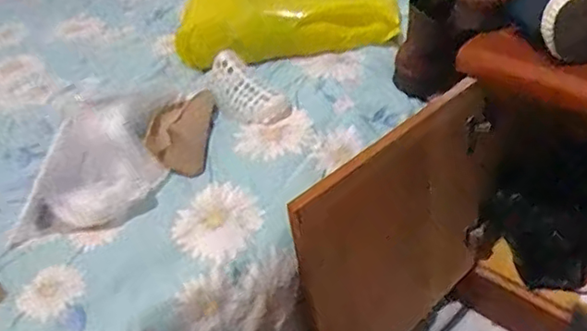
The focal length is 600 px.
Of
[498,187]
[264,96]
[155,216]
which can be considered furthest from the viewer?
[498,187]

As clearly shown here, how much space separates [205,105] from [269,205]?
7.96 inches

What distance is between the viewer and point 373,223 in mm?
761

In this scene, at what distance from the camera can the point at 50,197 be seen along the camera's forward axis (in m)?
0.728

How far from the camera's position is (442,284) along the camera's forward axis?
894mm

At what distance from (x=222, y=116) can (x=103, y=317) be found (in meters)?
0.333

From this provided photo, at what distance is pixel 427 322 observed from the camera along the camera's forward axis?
1.036 m

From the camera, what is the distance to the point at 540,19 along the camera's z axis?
698 millimetres

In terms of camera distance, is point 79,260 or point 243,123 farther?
point 243,123

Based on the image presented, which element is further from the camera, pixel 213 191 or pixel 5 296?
pixel 213 191

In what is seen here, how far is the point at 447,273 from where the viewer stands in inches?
35.18

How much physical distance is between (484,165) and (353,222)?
9.88 inches

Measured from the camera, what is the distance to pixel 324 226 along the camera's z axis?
714 mm

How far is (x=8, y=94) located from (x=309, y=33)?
50.0cm

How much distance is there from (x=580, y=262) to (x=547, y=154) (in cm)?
19.9

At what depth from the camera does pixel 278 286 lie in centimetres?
69.9

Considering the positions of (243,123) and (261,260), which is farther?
(243,123)

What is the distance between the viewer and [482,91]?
2.569 ft

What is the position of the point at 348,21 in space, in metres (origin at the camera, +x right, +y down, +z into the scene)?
(0.082, -0.214, 0.890)

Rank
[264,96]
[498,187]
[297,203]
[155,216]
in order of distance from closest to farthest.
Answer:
[297,203], [155,216], [264,96], [498,187]

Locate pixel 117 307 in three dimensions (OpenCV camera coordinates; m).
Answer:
(-0.182, 0.149, 0.646)

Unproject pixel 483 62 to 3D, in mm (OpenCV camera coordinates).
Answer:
(249, -135, 764)

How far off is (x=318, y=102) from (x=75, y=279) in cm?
37.4
